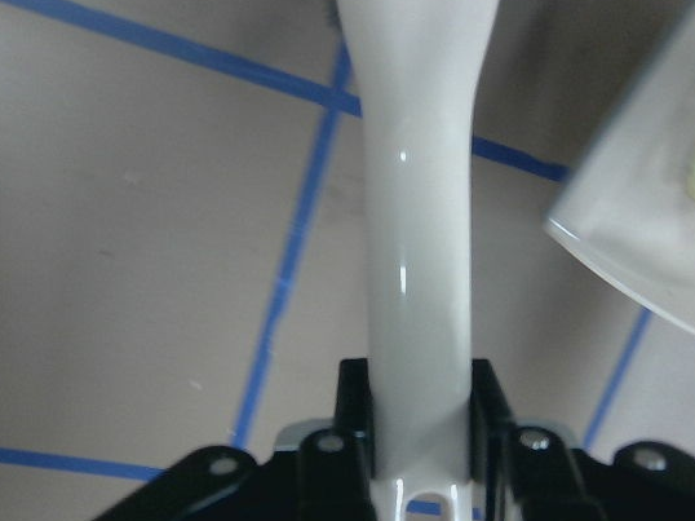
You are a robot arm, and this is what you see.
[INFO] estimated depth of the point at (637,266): 0.370 meters
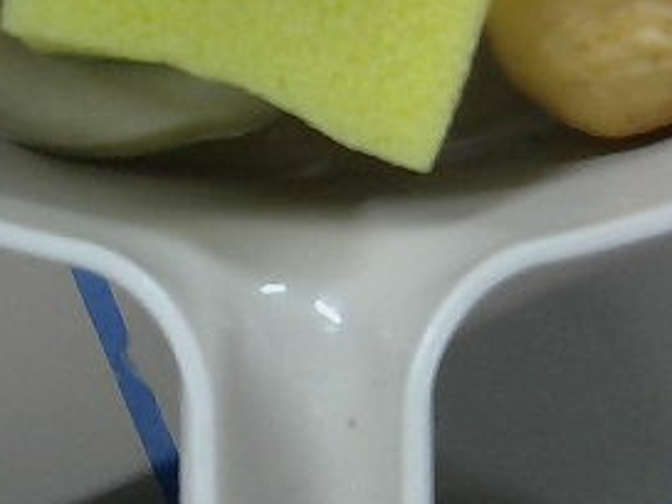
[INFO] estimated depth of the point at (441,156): 0.196 meters
